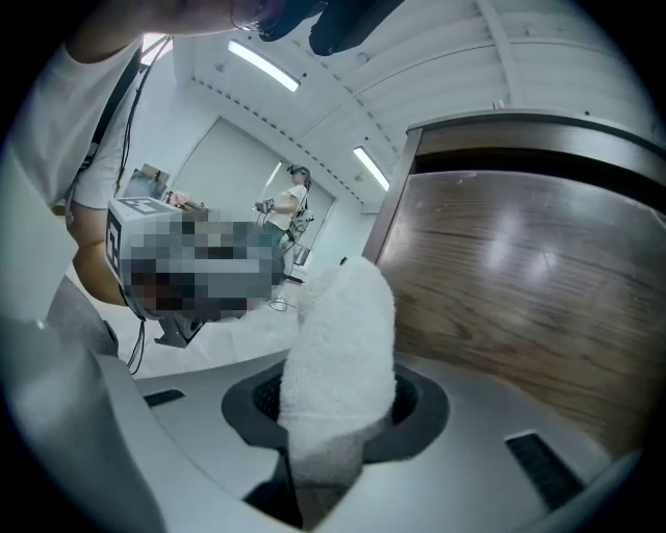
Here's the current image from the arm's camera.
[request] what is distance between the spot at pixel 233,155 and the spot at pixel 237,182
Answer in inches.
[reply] 29.2 inches
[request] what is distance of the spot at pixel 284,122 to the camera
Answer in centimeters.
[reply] 281.0 centimeters
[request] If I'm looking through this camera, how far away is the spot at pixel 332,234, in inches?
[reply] 196.9 inches
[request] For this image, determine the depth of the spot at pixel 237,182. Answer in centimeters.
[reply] 340.9 centimeters
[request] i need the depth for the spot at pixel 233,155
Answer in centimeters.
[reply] 313.5 centimeters
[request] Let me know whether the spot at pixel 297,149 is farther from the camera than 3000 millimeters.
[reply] yes
